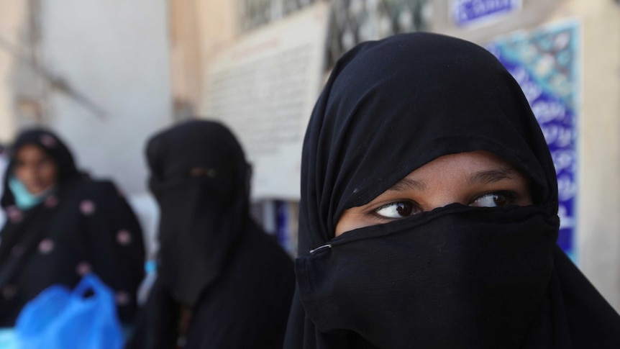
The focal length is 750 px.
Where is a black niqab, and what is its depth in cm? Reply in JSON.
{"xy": [197, 204], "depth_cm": 143.2}
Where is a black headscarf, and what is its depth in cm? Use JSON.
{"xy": [211, 247], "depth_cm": 139.6}
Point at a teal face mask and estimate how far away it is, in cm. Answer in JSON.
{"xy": [25, 194], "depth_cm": 205.4}
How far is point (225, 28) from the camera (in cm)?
274.6
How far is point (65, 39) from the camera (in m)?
2.731
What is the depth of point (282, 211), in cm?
246.4
